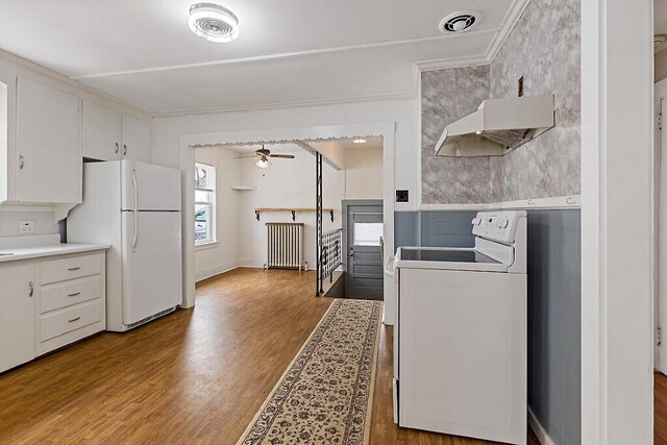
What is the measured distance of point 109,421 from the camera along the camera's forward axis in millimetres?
1871

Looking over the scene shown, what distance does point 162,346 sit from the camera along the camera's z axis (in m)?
2.94

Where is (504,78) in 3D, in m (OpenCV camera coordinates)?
(1.19, -1.00, 2.31)

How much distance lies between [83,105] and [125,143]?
553 mm

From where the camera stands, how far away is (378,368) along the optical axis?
8.26 ft

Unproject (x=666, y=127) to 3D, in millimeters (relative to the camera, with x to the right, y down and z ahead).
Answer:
(2398, -683, 2406)

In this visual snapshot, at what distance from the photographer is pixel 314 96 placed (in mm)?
3457

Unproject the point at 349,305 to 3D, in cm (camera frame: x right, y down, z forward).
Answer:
(20, 103, 414)

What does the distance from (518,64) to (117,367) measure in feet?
11.5

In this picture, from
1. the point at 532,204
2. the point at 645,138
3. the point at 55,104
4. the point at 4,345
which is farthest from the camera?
the point at 55,104

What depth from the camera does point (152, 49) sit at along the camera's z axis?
254cm

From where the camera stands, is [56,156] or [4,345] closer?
[4,345]

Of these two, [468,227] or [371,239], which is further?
[371,239]

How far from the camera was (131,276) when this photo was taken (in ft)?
10.7

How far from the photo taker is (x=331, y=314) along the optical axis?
382 cm

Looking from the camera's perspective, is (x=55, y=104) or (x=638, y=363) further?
(x=55, y=104)

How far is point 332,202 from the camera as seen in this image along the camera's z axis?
703cm

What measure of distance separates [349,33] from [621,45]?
1.65 meters

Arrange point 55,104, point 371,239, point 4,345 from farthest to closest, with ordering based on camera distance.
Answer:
1. point 371,239
2. point 55,104
3. point 4,345

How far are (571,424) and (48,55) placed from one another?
13.4 ft

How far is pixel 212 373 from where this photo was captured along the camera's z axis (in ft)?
8.02

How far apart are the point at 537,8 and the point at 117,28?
2.58 meters

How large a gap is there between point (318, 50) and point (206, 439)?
2.61m
